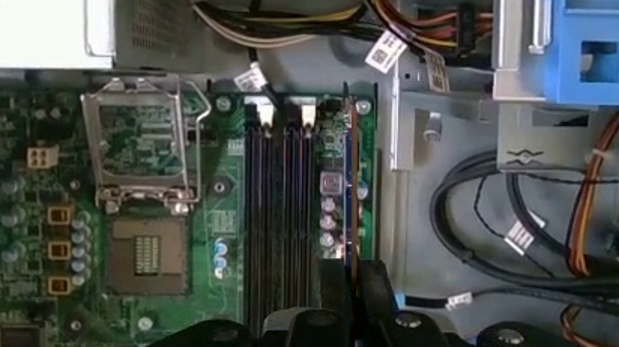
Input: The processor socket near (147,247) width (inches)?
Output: 1.6in
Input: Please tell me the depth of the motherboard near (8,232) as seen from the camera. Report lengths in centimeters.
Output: 30.9cm
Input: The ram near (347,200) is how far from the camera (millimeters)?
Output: 307mm
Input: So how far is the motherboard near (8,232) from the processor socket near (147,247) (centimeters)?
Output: 7.4cm
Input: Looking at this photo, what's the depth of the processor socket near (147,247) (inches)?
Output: 12.2in
